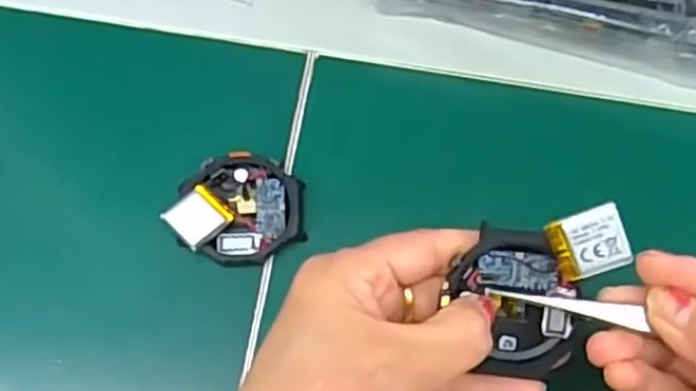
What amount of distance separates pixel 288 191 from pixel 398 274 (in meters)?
0.090

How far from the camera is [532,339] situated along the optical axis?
25.5 centimetres

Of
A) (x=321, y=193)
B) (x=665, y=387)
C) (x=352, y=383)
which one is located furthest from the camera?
(x=321, y=193)

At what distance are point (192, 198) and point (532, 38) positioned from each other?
182 mm

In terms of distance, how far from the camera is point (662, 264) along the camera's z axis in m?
0.231

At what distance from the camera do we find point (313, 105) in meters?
0.340

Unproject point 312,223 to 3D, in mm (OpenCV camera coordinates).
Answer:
(-16, 13, 324)

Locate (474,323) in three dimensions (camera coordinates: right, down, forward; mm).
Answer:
(40, 40, 225)

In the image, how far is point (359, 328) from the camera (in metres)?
0.220

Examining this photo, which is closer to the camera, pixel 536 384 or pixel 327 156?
pixel 536 384

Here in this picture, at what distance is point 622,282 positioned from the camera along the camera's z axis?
0.239 metres

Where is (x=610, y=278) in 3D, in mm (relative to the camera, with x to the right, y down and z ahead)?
(88, 28, 240)

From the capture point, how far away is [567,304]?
24.6cm

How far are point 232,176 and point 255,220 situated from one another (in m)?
0.024

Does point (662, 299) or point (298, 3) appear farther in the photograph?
point (298, 3)

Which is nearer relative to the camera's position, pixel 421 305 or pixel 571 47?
pixel 421 305

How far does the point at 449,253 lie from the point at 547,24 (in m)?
0.154

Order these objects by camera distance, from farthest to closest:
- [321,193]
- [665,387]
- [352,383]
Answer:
[321,193] > [665,387] > [352,383]

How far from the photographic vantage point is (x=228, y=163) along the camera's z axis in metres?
0.318

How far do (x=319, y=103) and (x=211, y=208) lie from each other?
75 millimetres

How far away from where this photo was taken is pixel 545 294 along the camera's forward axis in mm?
248

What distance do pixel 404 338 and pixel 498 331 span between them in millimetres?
53

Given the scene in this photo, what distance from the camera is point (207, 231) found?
11.84 inches
